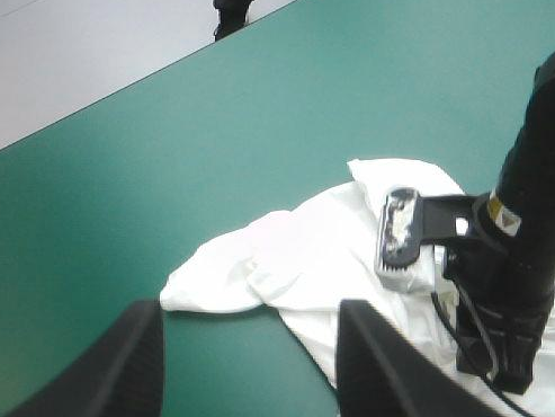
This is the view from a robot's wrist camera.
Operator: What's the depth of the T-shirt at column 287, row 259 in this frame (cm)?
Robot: The camera is 54.2 cm from the T-shirt at column 287, row 259.
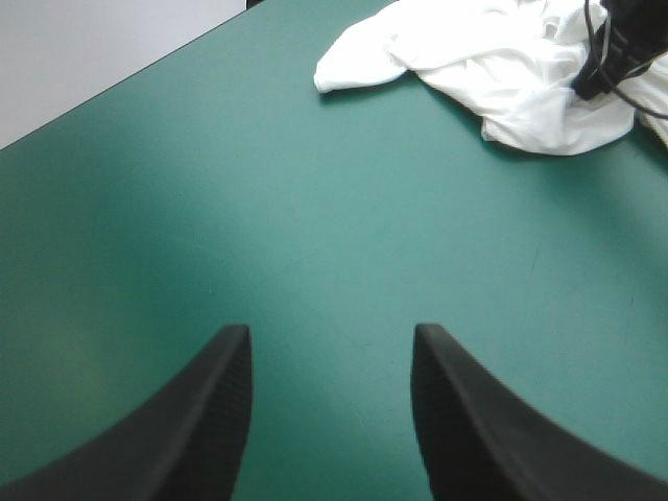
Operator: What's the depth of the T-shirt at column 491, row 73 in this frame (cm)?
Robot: The camera is 53.8 cm from the T-shirt at column 491, row 73.
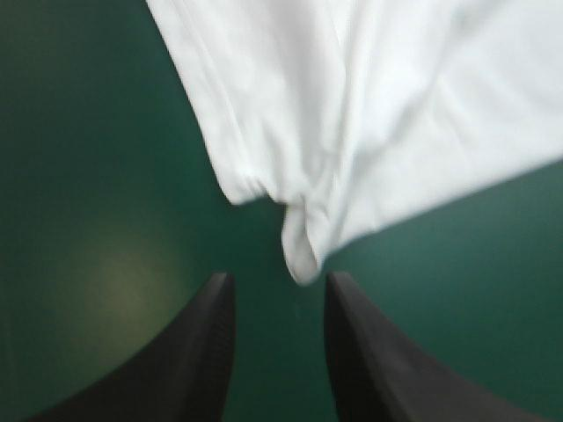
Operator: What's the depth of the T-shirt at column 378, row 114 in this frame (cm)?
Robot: The camera is 25.3 cm from the T-shirt at column 378, row 114.
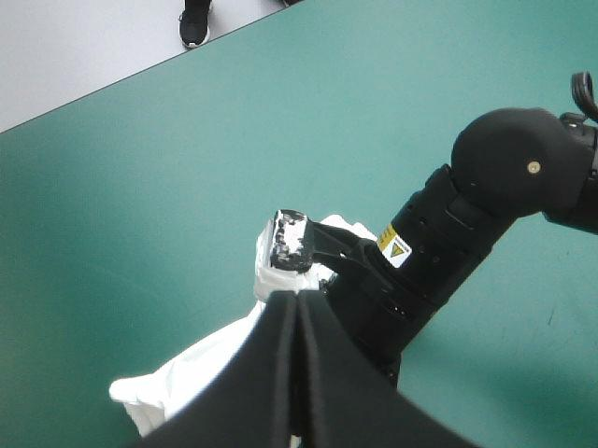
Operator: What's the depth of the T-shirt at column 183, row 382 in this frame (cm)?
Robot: The camera is 38.8 cm from the T-shirt at column 183, row 382.
